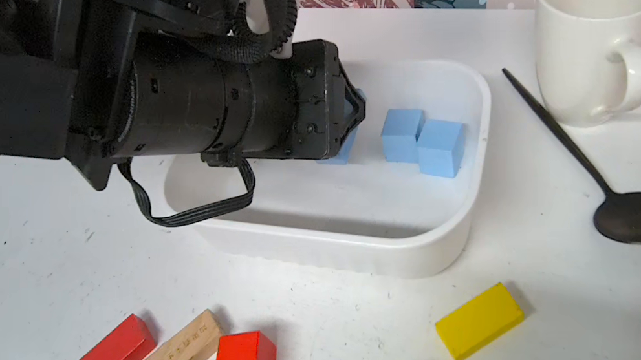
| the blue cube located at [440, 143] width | 1.4 inches |
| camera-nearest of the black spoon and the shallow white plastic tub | The black spoon |
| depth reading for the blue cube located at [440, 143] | 13.3 inches |
